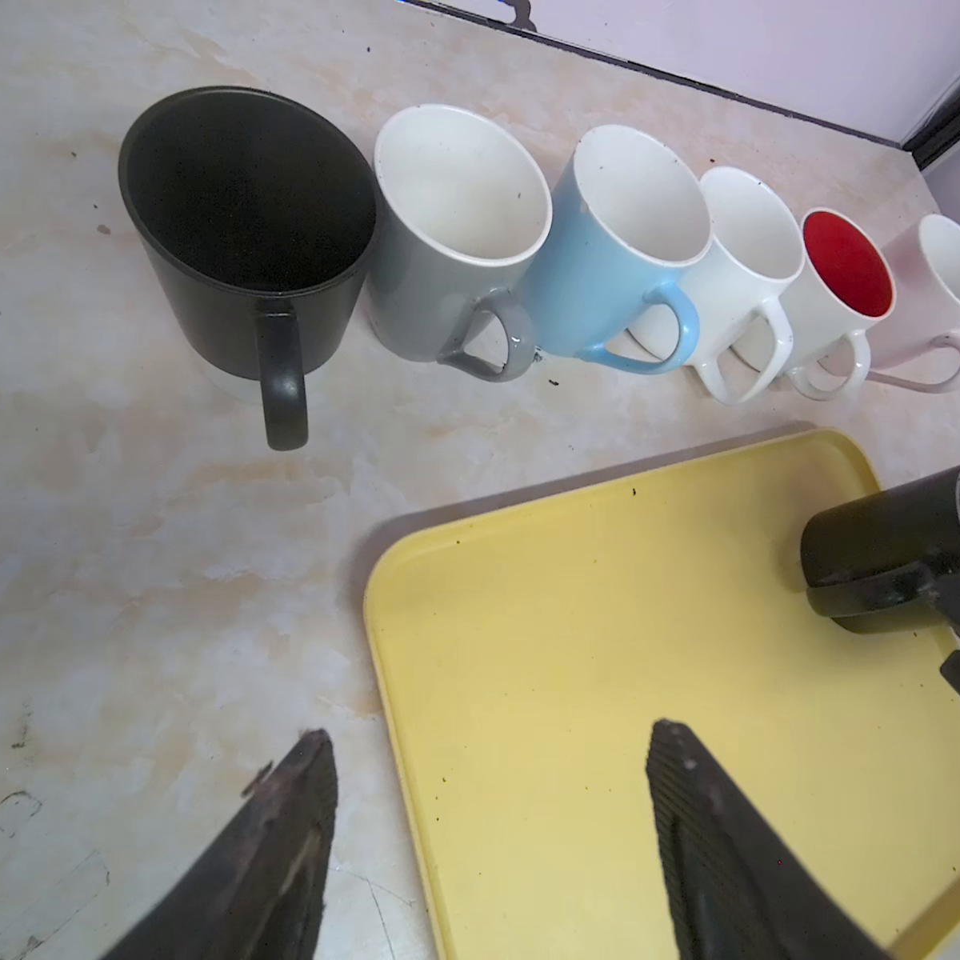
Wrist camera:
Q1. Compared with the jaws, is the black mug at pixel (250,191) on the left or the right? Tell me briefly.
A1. I'm going with left.

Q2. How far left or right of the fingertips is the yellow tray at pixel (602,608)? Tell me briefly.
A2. Roughly 6.3 cm to the right for the yellow tray at pixel (602,608).

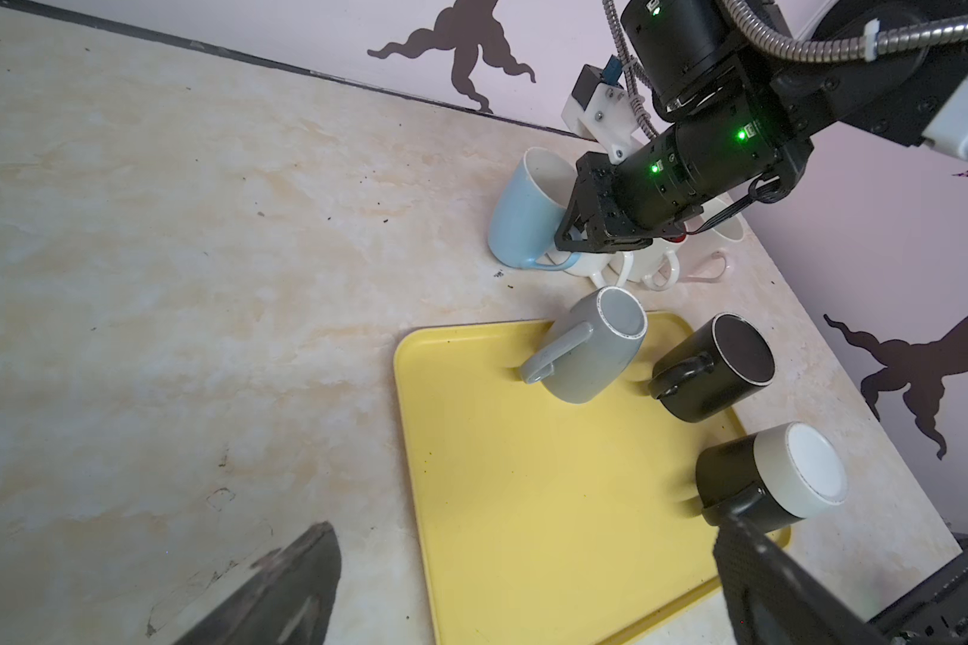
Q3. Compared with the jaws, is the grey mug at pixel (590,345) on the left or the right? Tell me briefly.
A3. I'm going with right.

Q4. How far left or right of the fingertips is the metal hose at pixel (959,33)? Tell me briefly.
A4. Roughly 17.7 cm to the right for the metal hose at pixel (959,33).

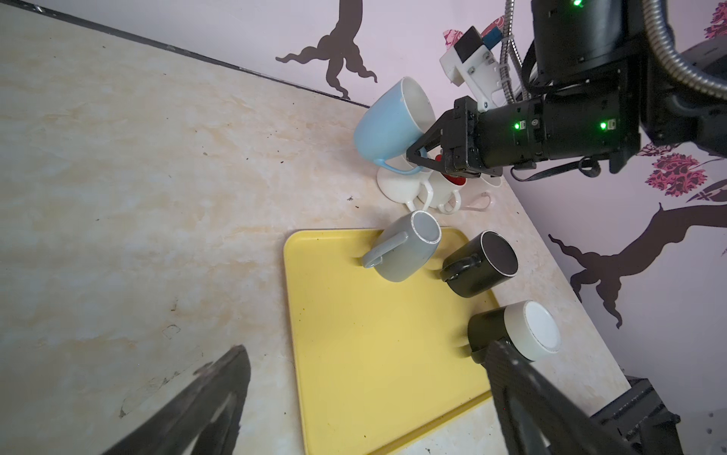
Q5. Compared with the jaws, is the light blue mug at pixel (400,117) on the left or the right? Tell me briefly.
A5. I'm going with right.

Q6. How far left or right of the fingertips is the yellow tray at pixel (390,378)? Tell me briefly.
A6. Roughly 3.1 cm to the right for the yellow tray at pixel (390,378).

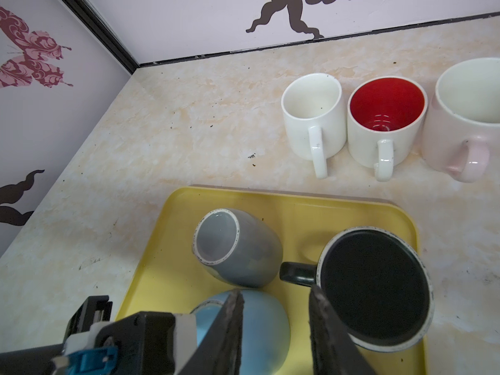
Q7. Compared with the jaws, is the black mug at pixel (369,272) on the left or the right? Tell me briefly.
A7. I'm going with right.

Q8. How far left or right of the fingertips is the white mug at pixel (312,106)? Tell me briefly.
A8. Roughly 5.8 cm to the right for the white mug at pixel (312,106).

